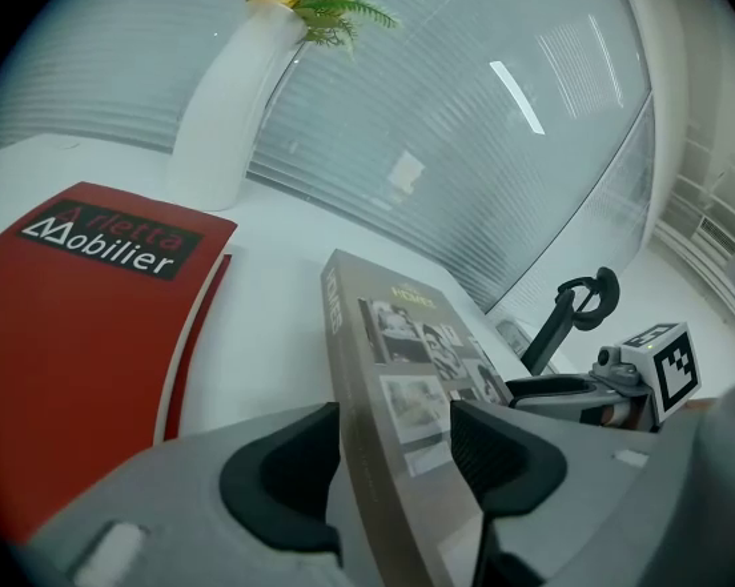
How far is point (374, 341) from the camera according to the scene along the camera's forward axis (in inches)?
4.55

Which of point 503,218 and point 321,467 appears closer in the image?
point 321,467

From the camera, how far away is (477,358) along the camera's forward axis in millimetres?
177

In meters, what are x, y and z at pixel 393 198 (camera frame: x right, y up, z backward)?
(0.061, 0.238, -0.478)

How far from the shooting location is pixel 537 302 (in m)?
1.02

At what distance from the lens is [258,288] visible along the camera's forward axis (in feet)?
0.54

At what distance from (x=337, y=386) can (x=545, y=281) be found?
1284 mm

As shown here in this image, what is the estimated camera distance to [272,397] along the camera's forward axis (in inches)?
4.09

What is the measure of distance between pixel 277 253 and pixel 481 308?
948 millimetres

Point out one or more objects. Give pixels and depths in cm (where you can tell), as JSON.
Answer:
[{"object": "red book", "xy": [69, 318]}, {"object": "grey book", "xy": [401, 358], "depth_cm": 11.4}]

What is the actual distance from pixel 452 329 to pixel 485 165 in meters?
0.53

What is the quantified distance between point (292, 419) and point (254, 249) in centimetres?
18.7

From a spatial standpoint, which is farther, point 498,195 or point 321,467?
point 498,195

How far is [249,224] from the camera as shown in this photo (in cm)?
22.9

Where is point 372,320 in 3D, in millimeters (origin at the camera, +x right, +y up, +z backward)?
(3, -17, -127)

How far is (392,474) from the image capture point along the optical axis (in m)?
0.06

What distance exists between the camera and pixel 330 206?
0.46 metres

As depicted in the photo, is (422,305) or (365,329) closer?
(365,329)
